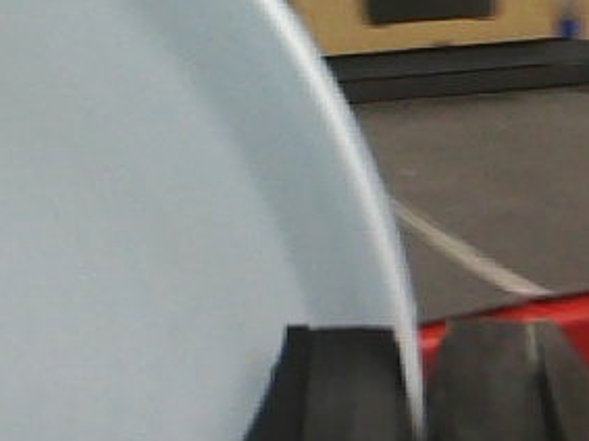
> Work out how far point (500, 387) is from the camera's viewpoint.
I'd say 10.1 centimeters.
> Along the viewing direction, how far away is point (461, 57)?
Maybe 188.3 centimeters.
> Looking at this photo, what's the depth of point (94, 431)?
Approximately 16.5 centimeters.
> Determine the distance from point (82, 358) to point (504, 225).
85.4 centimeters or so.
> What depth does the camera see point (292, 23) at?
It's 13.0 centimeters away.
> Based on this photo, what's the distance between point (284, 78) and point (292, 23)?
That's roughly 0.7 centimeters.
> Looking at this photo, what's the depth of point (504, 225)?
Maybe 98.8 centimeters.
